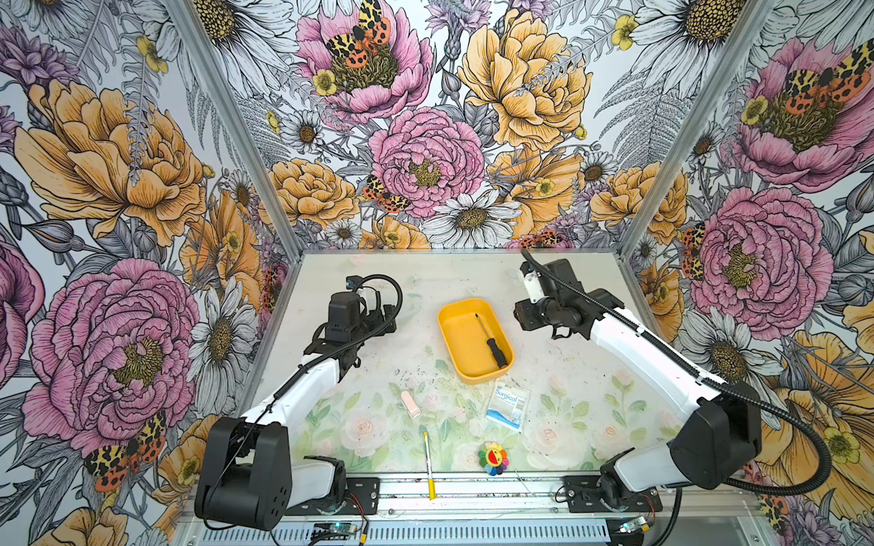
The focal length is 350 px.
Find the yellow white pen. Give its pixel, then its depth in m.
(432, 486), 0.767 m
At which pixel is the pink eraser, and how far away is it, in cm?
(410, 405), 85.7 cm
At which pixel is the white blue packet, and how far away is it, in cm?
(508, 406), 87.8 cm
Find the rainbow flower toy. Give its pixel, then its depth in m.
(492, 456), 0.795 m
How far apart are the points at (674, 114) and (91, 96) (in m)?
1.233
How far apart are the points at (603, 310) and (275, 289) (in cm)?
102.1
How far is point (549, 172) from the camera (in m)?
1.039
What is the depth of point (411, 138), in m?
0.963
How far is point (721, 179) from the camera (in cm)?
84.4
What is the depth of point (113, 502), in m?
0.588
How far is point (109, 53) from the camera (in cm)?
58.0
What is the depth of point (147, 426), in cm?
65.3
